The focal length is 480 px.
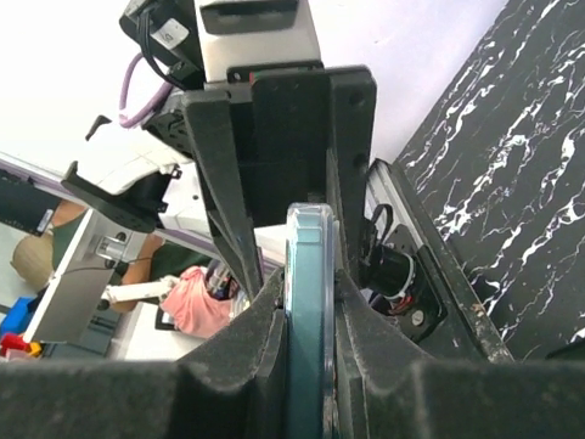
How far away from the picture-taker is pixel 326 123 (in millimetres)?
246

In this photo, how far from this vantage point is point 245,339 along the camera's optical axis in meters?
0.09

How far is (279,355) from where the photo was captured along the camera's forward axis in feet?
0.28

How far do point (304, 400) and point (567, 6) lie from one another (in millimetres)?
648

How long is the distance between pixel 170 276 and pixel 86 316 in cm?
48.5

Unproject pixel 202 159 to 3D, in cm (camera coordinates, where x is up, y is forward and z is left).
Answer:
(2.8, 23.0, 4.3)

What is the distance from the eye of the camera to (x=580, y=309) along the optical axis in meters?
0.39

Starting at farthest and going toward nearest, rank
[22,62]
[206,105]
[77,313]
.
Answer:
[77,313] → [22,62] → [206,105]

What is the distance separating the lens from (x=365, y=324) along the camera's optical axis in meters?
0.10

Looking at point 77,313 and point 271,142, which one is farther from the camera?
point 77,313

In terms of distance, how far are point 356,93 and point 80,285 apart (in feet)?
3.12

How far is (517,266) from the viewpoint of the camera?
0.47 m

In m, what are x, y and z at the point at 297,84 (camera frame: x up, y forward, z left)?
(0.066, 0.232, -0.003)

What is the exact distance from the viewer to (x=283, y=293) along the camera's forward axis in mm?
117

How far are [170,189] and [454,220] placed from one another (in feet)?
1.17

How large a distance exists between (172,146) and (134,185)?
0.585 feet

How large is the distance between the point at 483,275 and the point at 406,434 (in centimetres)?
51.1

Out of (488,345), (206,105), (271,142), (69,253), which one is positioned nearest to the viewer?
(206,105)

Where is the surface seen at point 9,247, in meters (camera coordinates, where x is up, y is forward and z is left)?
(-0.186, 3.253, 1.883)

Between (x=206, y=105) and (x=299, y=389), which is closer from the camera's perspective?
(x=299, y=389)

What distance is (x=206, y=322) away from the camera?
5.075ft

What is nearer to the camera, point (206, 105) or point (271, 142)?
point (206, 105)

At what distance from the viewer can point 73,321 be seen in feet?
3.48
